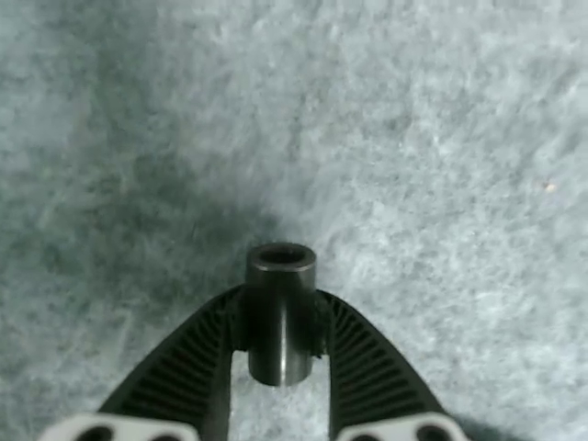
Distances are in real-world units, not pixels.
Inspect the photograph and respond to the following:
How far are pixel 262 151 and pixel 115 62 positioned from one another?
2.11 inches

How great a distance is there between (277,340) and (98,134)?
0.083 metres

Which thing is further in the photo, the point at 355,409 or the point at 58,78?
the point at 58,78

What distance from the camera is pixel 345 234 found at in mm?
132

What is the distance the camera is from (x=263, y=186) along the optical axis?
0.131 meters

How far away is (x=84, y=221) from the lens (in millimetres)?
126

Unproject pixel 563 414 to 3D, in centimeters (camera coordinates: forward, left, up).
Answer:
(13.3, -8.3, -6.3)

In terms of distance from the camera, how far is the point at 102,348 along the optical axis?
4.88 inches

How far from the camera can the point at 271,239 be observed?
130 mm

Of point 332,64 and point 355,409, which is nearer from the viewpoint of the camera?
point 355,409

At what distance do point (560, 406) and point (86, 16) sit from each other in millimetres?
197

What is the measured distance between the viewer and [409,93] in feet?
0.451

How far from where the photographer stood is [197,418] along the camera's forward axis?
79 millimetres

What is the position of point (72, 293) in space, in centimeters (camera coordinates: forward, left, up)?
(12.4, 7.0, -2.2)

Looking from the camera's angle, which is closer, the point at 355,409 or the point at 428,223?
the point at 355,409

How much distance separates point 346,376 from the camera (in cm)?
9.2

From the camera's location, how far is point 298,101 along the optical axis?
134 millimetres

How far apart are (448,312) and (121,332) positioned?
10.1 cm

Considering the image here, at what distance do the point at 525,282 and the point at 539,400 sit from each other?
38 millimetres

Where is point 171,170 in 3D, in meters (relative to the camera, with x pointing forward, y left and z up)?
(0.129, 0.042, 0.016)

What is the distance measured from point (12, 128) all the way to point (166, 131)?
1.82 inches
